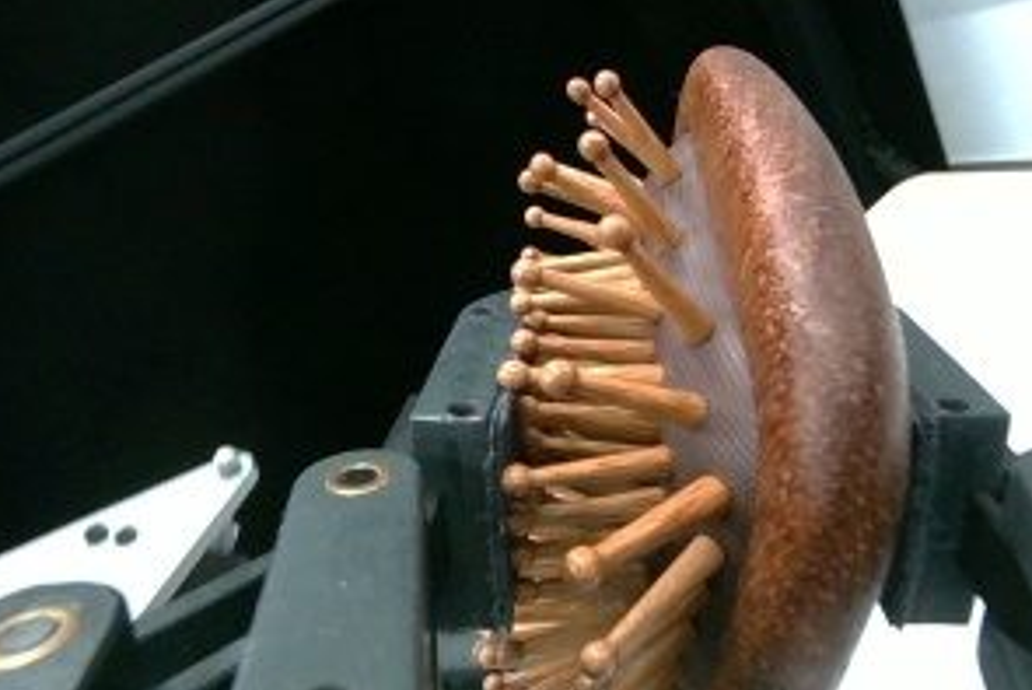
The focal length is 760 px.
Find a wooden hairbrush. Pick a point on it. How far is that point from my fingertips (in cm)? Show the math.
Where the fingertips would meet: at (670, 344), depth ≈ 11.2 cm
Wooden hairbrush: at (701, 376), depth ≈ 9.0 cm
Forward = object depth - fingertip depth = 9.0 - 11.2 = -2.2 cm
Right of the fingertips ≈ 0.2 cm
Down from the fingertips ≈ 0.2 cm
Total distance = √(forward² + right² + down²) = √((-2.2)² + 0.2² + 0.2²) = 2.2 cm
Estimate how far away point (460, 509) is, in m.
0.083
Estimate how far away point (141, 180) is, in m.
1.038
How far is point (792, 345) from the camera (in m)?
0.072
